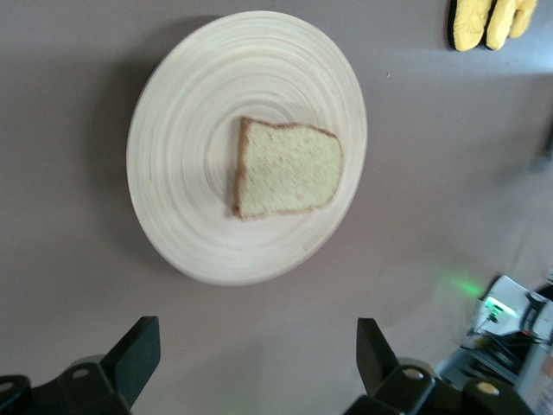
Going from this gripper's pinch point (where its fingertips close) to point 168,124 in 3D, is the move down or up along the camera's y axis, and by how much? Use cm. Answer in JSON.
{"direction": "up", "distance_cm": 14.6}

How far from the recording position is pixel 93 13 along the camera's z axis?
28.1 centimetres

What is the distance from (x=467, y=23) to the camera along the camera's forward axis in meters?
0.538

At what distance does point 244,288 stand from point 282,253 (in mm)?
85

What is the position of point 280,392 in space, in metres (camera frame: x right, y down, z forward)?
(0.002, 0.342, 0.627)

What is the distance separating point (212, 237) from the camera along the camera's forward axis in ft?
1.322

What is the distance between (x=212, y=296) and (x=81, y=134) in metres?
0.259

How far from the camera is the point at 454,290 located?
3.092 feet

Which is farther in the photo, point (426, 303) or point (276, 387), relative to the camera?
point (426, 303)

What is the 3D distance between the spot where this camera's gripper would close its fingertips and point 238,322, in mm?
359

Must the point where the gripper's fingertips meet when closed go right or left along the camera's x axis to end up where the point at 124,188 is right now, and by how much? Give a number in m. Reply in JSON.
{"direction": "left", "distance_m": 0.150}

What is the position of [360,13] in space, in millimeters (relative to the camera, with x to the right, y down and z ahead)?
(107, -260, 437)

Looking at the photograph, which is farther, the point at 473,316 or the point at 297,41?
the point at 473,316

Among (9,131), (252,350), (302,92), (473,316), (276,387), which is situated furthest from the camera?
(473,316)

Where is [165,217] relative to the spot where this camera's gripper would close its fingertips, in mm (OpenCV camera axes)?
(-110, -56, 188)

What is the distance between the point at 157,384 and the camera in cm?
45.6

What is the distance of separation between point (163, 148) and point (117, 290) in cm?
17.5

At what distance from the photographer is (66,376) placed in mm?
104

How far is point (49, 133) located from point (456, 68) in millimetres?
624

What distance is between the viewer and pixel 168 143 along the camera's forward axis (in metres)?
0.331

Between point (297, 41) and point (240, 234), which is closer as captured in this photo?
point (297, 41)

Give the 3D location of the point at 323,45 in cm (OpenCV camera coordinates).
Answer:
(5.0, -18.6, 37.4)

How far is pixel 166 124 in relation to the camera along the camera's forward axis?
12.64 inches

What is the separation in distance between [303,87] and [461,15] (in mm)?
332

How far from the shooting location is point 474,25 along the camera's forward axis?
0.549 metres

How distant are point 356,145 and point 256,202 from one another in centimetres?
16.2

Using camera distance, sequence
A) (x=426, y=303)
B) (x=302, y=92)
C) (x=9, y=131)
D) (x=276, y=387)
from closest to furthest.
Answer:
(x=9, y=131) < (x=302, y=92) < (x=276, y=387) < (x=426, y=303)
